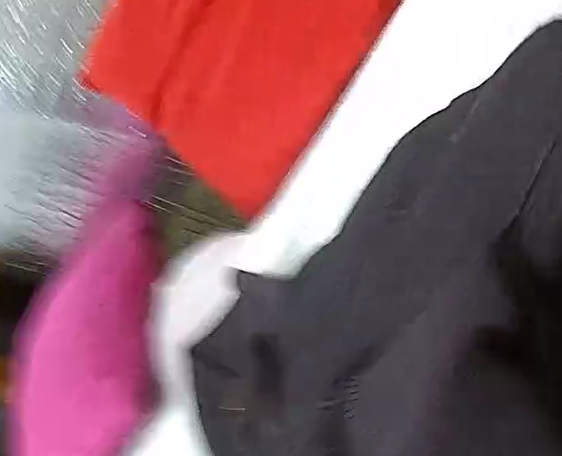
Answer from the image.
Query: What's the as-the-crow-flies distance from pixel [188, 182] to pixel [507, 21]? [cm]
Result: 65.6 cm
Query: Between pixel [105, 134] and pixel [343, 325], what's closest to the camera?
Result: pixel [343, 325]
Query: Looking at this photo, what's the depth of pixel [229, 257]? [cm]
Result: 49.7 cm
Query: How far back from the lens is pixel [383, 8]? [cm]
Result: 44.0 cm
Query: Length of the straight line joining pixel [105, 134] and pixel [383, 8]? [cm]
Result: 48.5 cm
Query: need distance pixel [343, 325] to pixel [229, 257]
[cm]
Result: 29.1 cm
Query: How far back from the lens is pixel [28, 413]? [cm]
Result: 54.4 cm
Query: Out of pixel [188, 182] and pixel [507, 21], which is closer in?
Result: pixel [507, 21]
